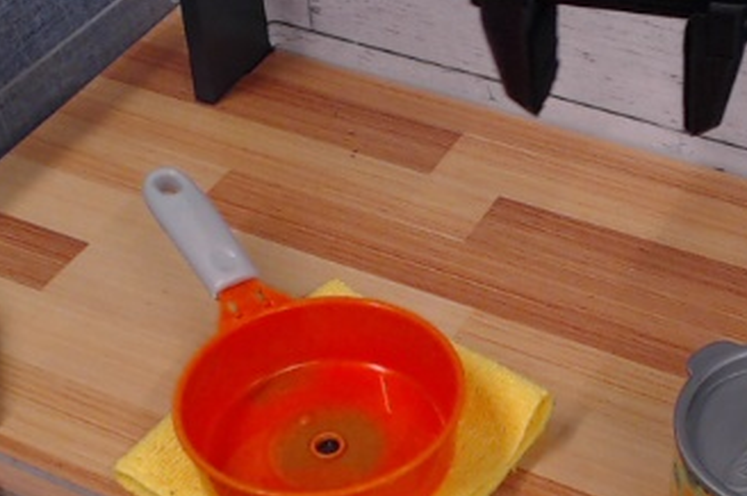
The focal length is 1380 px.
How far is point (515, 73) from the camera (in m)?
0.43
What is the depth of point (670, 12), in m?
0.40
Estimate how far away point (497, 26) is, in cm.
41.2
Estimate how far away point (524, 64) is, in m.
0.42
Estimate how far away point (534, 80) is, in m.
0.43
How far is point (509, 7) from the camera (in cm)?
40.6
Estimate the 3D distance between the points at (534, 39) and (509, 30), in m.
0.01
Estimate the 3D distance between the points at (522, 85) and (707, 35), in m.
0.06
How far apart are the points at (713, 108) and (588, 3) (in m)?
0.05
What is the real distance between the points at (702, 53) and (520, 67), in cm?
5.8
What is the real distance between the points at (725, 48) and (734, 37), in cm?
0.5
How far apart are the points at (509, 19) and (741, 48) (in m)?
0.07
